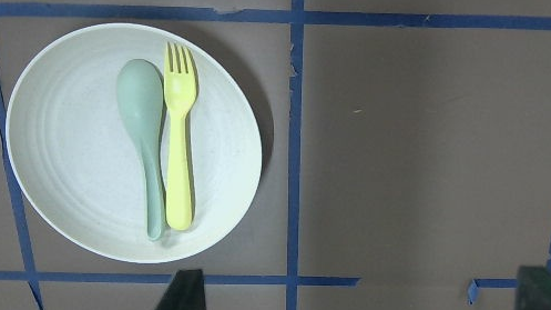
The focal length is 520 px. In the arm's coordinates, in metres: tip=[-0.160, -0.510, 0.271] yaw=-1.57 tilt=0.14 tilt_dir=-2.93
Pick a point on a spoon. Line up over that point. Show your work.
Spoon: at (139, 86)
Spot straight below the gripper: (333, 88)
Gap right in the picture ≈ -0.151 m
Gap up in the picture ≈ 0.008 m
Picture right, in the arm's axes = (cos(yaw), sin(yaw)) = (cos(-1.57), sin(-1.57)) = (0.001, -1.000)
Picture up, in the arm's axes = (-sin(yaw), cos(yaw)) = (1.000, 0.001)
Move = gap right × picture right + gap up × picture up = -0.151 × (0.001, -1.000) + 0.008 × (1.000, 0.001) = (0.008, 0.151) m
New position = tip + move = (-0.160, -0.510) + (0.008, 0.151) = (-0.152, -0.359) m
Distance to move = √(0.008² + 0.151²) = 0.151 m
Lined up to begin with (within 0.02 m)? 0.151 ≥ 0.02, so no
